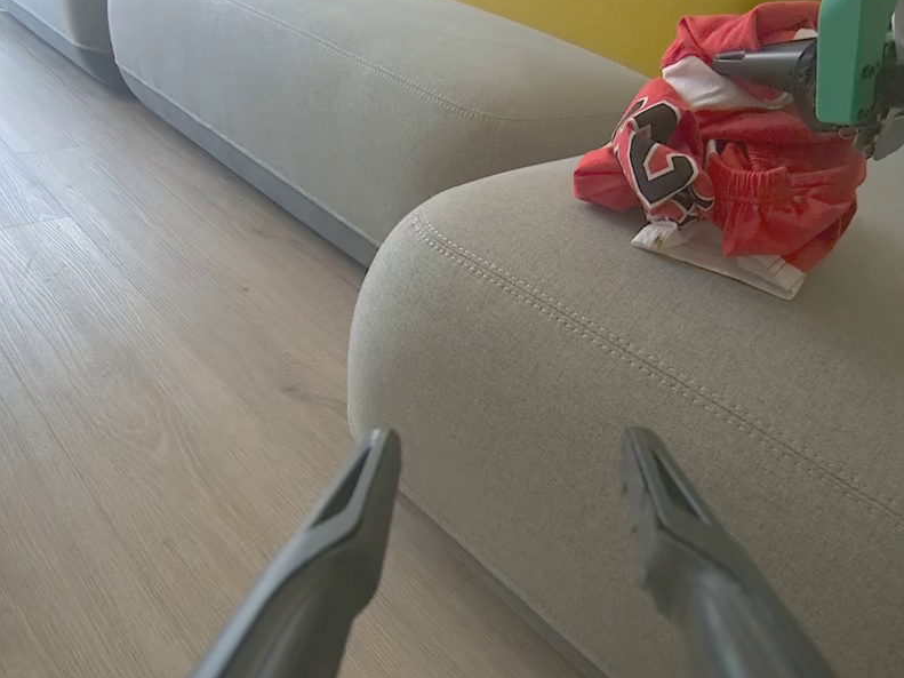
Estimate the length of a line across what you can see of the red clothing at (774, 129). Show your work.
True size ≈ 14.0 cm
Endpoints: (649, 81), (864, 165)
Apparent size = sqrt((864 - 649)^2 + (165 - 81)^2) = 231 px
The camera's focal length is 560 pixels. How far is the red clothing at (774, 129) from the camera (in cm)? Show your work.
Depth = focal length * true size / apparent size = 560 * 14.0 / 231 = 33.9 cm
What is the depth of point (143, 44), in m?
1.111
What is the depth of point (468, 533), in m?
0.452
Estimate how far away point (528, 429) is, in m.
0.370
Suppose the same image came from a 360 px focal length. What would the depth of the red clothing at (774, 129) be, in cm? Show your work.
Depth = focal length * true size / apparent size = 360 * 14.0 / 231 = 21.8 cm
